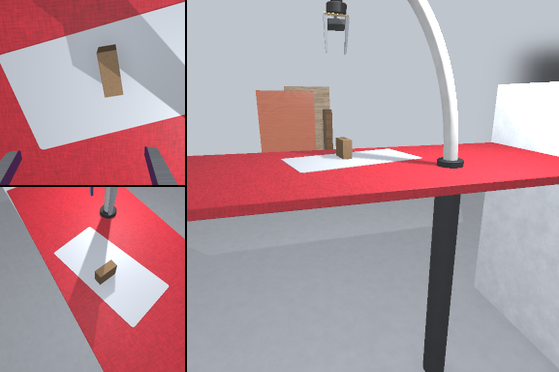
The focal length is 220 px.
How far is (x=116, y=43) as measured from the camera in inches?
17.96

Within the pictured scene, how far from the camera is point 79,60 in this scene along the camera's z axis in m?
0.475

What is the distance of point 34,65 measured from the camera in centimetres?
48.6

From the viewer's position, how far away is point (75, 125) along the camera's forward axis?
1.731 feet

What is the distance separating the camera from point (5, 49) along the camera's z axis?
481 mm
